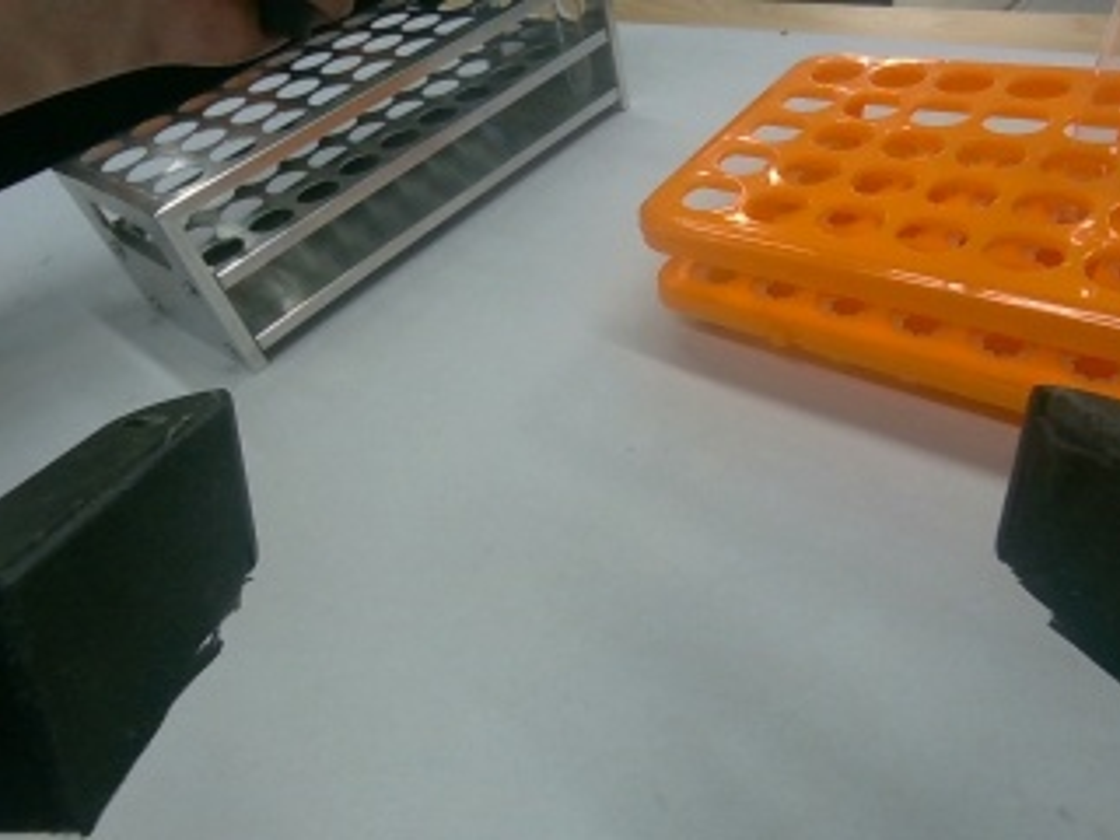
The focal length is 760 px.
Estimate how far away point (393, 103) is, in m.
0.333
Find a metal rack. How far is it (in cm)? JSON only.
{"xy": [274, 187], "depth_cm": 30.1}
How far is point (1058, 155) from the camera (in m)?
0.213
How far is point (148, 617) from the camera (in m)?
0.070
